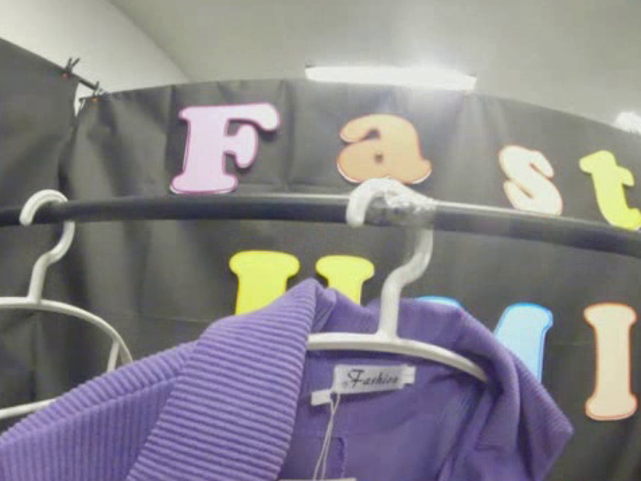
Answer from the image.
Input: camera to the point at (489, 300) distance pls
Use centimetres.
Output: The depth is 94.6cm.
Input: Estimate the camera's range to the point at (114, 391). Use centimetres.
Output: The camera is 13.9cm from the point at (114, 391).
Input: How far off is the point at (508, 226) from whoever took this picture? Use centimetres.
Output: Estimated at 23.8cm.
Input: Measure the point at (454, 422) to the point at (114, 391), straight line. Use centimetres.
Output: Straight line: 18.9cm.
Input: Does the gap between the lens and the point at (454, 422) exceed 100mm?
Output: yep
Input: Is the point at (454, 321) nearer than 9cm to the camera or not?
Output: nope
